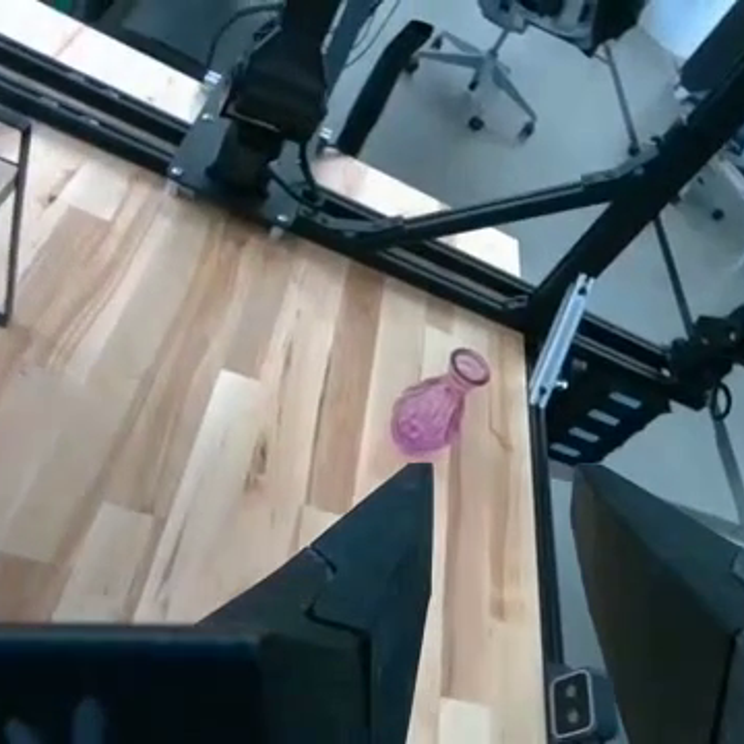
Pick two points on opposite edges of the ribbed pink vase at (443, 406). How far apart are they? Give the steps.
Physical size ≈ 4.9 cm
Opposite edges: (420, 383), (459, 422)
Size in pixels = √((459 − 420)² + (422 − 383)²) = 55 px
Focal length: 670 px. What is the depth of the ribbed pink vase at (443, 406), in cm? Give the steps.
Distance from the camera = focal length × physical size ÷ size in pixels = 670 × 4.9 ÷ 55 = 59.7 cm
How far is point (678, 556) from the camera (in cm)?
7.3
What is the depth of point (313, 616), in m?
0.06
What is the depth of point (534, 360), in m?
0.79
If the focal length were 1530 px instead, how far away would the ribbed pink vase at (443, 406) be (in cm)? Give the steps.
Distance from the camera = focal length × physical size ÷ size in pixels = 1530 × 4.9 ÷ 55 = 136.3 cm
